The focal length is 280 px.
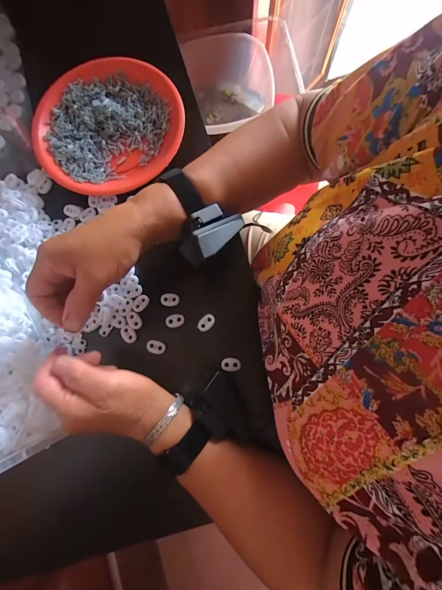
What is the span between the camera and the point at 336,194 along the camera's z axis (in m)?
0.211

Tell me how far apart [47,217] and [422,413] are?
432mm

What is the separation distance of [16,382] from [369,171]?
14.43 inches

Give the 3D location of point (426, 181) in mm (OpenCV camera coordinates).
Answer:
(117, -65, 162)

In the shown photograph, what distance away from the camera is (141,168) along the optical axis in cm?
37.7

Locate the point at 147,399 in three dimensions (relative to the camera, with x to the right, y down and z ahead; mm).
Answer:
(-66, 94, 256)

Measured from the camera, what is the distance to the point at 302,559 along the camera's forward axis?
0.813 ft

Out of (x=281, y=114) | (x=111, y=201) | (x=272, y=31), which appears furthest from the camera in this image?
(x=272, y=31)

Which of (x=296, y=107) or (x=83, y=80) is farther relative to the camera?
(x=83, y=80)

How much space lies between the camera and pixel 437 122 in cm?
15.7

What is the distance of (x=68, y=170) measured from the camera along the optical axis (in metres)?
0.364

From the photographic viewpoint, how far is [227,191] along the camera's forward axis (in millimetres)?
285

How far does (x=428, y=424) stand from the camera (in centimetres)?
15.0

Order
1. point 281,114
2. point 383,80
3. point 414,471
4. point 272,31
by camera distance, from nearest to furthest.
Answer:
point 414,471, point 383,80, point 281,114, point 272,31

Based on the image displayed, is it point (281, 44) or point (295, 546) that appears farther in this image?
point (281, 44)

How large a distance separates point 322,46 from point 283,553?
122.5cm

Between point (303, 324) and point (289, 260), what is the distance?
0.053 meters

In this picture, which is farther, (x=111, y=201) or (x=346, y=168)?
(x=111, y=201)

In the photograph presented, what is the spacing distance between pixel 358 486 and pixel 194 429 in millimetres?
141

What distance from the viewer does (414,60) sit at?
0.605 ft

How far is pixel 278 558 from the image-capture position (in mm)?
248

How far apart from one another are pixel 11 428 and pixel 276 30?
0.826 meters

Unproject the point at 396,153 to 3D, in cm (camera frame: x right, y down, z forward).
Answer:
(11.2, -9.0, 18.1)
